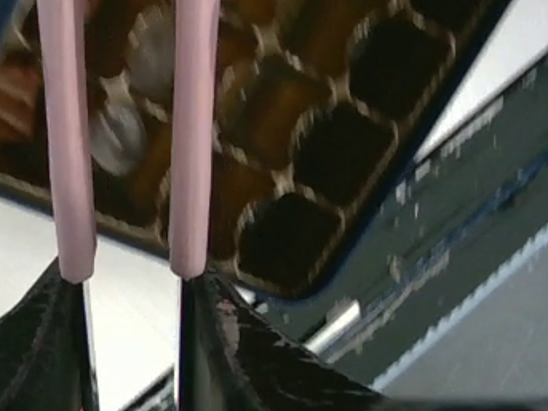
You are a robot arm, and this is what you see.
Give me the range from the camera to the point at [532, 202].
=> Approx. 46.9 cm.
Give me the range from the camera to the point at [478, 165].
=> Approx. 42.7 cm.
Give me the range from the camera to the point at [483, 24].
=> Approx. 30.3 cm.
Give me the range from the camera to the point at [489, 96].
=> Approx. 40.9 cm.
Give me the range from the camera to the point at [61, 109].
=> Approx. 9.5 cm.
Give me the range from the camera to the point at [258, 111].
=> Approx. 29.7 cm.
